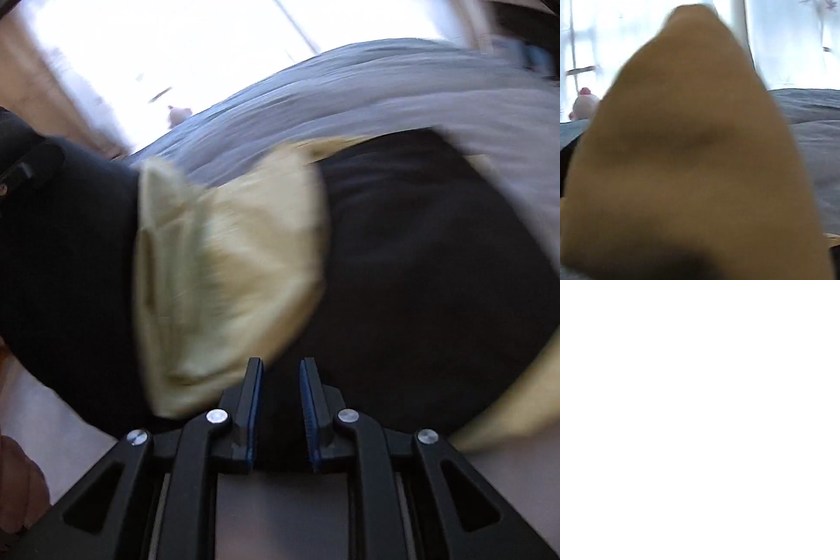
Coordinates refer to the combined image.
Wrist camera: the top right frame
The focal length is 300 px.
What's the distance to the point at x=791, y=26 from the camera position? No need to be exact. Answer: 115 cm
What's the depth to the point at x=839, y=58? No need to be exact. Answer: 121 cm
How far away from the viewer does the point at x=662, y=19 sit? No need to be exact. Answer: 120 cm
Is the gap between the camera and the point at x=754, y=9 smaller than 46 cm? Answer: No
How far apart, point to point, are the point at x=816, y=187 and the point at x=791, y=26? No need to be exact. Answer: 88 cm
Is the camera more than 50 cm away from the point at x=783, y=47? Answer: Yes
